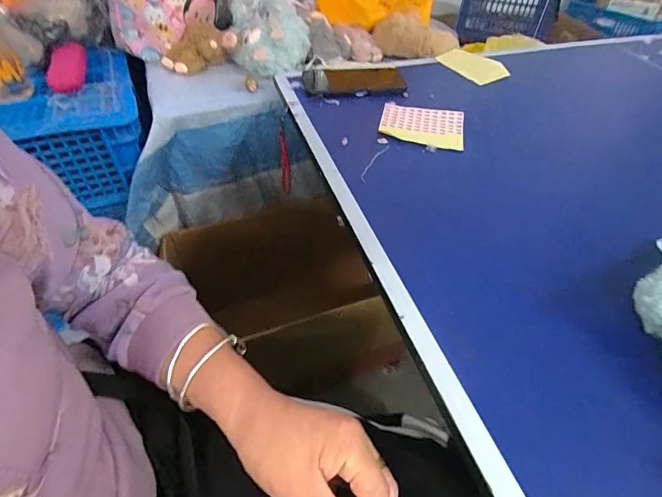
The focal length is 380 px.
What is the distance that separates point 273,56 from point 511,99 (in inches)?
17.58

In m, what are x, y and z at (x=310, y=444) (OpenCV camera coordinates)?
(-0.013, 0.133, 0.267)

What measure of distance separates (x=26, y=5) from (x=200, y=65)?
31.8cm

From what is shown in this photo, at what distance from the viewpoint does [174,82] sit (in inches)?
25.70

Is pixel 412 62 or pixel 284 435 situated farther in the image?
pixel 412 62

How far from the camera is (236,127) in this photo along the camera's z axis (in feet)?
2.10

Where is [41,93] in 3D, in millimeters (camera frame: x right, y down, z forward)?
(-450, -244, 613)

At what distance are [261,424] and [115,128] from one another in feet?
1.72

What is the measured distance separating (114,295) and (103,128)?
1.224 ft

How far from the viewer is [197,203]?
28.92 inches

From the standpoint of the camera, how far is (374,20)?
0.73 metres

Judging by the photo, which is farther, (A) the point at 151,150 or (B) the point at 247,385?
(A) the point at 151,150

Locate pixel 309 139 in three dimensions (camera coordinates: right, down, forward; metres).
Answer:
(-0.028, -0.148, 0.511)

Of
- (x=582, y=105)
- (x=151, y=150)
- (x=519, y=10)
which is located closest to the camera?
(x=151, y=150)

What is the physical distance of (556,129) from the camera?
0.72 metres

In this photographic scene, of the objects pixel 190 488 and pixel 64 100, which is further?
pixel 64 100

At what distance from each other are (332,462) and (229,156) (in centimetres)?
55.5

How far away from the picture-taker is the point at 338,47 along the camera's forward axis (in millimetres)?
717

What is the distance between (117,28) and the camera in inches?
27.03

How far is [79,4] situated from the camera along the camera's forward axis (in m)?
0.68

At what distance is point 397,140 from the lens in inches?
20.37

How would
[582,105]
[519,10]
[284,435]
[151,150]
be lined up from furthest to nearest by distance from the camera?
1. [519,10]
2. [582,105]
3. [151,150]
4. [284,435]

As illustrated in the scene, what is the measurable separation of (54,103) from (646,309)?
782 mm
